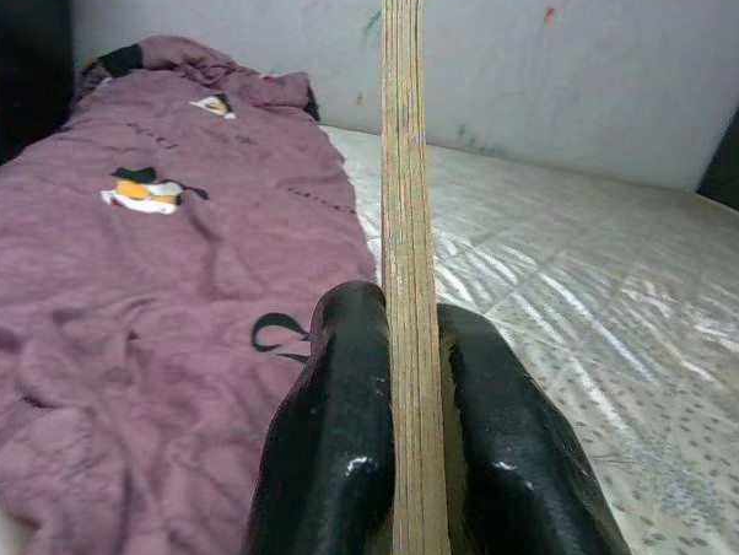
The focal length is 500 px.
Out of the spot at (50, 284) and the spot at (117, 235), closest to the camera is the spot at (50, 284).
Measured from the camera, the farther of the spot at (195, 125) and the spot at (453, 317) is the spot at (195, 125).
The distance of the spot at (195, 125) from the spot at (118, 522) is about 31.3 inches.
The photo places the spot at (255, 324) at a depth of 13.4 inches.
Depth-wise, the spot at (248, 461) exceeds the spot at (118, 522) by 2.2 inches.
